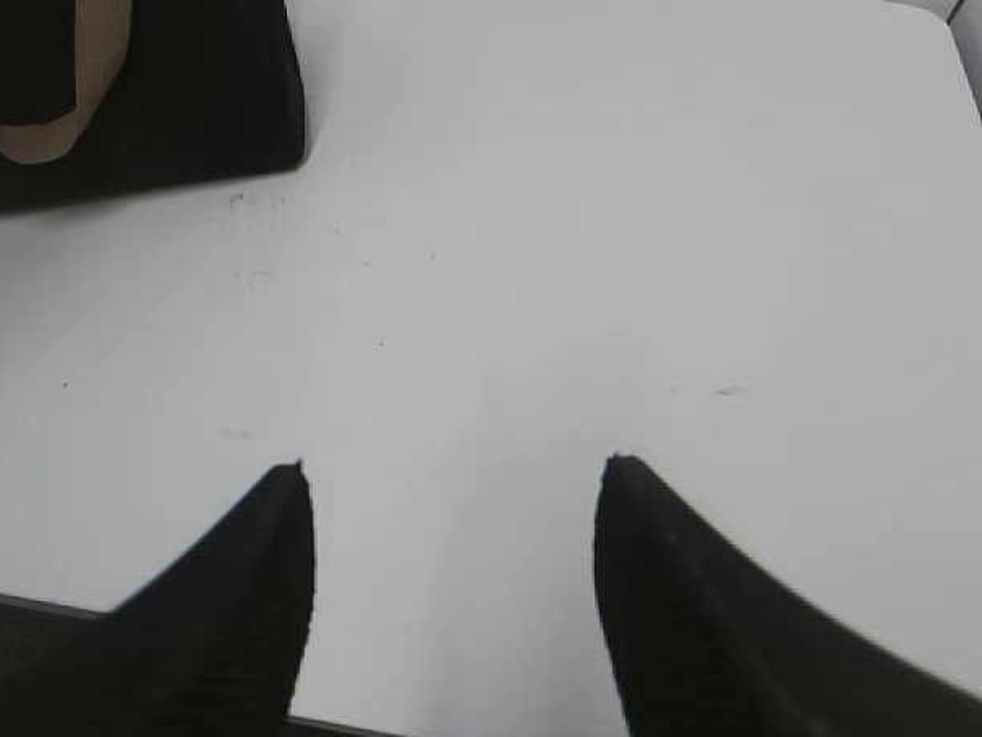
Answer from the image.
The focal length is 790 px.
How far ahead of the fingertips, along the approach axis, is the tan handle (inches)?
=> Approximately 12.6 inches
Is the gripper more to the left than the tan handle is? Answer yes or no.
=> No
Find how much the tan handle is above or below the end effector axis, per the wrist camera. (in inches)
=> Up: 0.2 inches
